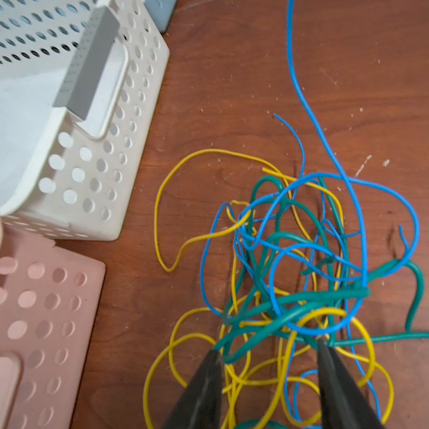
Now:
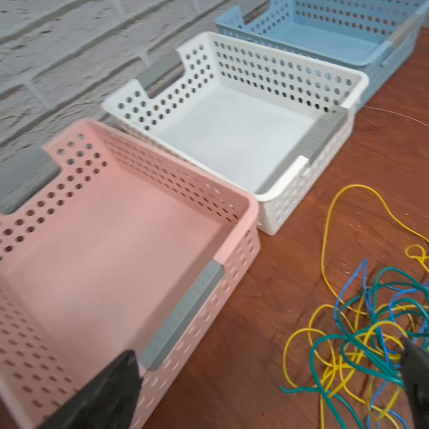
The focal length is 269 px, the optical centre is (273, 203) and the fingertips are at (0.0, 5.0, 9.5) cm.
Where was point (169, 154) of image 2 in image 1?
out of view
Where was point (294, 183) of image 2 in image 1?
[90, 156]
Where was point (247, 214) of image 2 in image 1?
out of view
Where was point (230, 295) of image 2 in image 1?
[84, 356]
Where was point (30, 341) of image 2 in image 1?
out of view
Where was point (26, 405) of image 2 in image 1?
out of view
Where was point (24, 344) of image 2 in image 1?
out of view
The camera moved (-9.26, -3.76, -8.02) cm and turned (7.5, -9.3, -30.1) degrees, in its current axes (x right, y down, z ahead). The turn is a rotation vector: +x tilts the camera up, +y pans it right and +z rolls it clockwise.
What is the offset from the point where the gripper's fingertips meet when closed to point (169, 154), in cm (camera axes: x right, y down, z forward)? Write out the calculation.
In image 1: out of view, so can't triangulate
Estimated depth ≈ 28.8 cm
Right of the camera ≈ -11.1 cm
Down from the camera ≈ -4.9 cm
From the fingertips = (right, down, depth) - fingertips = (-11.1, -4.9, 28.8) - (0.0, 5.0, 9.5) = (-11.1, -9.9, 19.3) cm
Between the fingers? no
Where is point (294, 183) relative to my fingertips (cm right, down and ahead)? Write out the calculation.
In image 1: (90, 156)
Lens distortion: small
Corrected for the turn = (90, 156) rotated by (-7.5, 9.3, 30.1) degrees = (184, 127)
Disparity in x = 184 - 294 = -110 px
Pixels from centre = 184 - 273 = -89 px
Depth = (focal length · move right - pixels from centre · move ahead) / disparity = (269 · (-9.26) - (-89) · (-8.02)) / (-110) = (-2490.94 - 713.78) / (-110) = -3204.72 / (-110) = 29.1 cm
Right of the camera ≈ 2.3 cm
Down from the camera ≈ -2.0 cm
From the fingertips = (right, down, depth) - fingertips = (2.3, -2.0, 29.1) - (0.0, 5.0, 9.5) = (2.3, -7.0, 19.6) cm
Between the fingers? no
